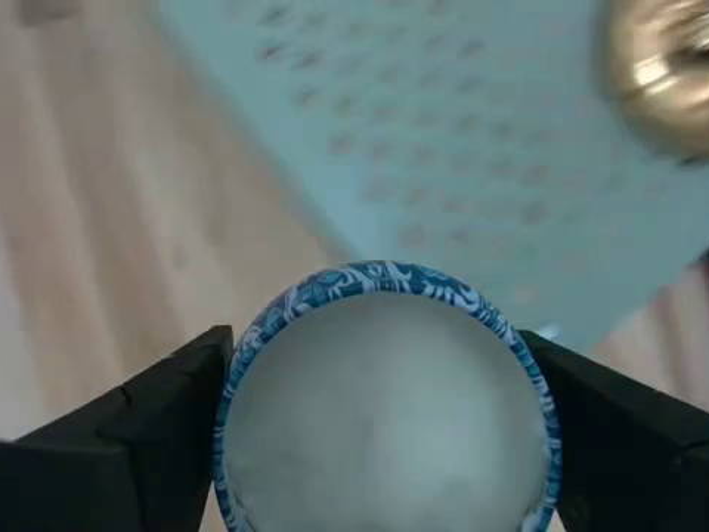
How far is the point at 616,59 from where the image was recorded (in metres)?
0.141

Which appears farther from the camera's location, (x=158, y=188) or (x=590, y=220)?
(x=158, y=188)

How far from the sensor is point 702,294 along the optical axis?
31.3 cm

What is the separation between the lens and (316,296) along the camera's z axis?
0.077m

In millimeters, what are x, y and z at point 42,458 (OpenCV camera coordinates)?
(-30, 18, 43)

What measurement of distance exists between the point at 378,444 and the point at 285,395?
1.7 cm

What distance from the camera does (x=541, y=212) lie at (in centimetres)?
14.0

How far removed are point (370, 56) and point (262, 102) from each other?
1.32 inches

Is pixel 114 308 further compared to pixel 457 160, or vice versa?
pixel 114 308

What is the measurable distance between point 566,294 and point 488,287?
23 millimetres

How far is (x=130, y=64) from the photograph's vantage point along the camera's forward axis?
278 millimetres

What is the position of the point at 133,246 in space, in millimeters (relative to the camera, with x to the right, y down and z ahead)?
(-128, -12, 271)

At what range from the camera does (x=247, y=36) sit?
0.436 ft

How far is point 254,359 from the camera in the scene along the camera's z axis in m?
0.077

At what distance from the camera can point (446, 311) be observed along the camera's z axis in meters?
0.079

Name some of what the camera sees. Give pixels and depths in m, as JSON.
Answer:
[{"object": "round blue-and-white patterned tealight cup", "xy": [381, 399], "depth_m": 0.079}]

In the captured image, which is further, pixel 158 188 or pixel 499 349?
pixel 158 188

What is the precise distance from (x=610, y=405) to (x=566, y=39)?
11.5 cm
